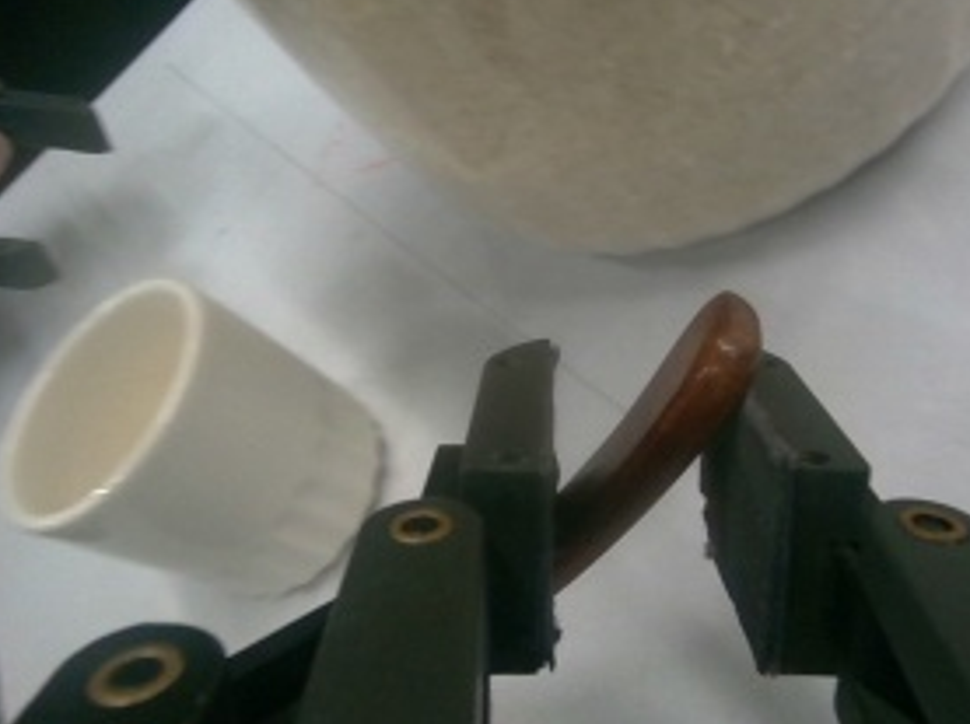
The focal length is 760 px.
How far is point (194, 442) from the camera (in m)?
0.159
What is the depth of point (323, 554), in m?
0.196
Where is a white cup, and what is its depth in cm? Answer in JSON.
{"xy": [190, 449], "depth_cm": 15.8}
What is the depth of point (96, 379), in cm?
19.2
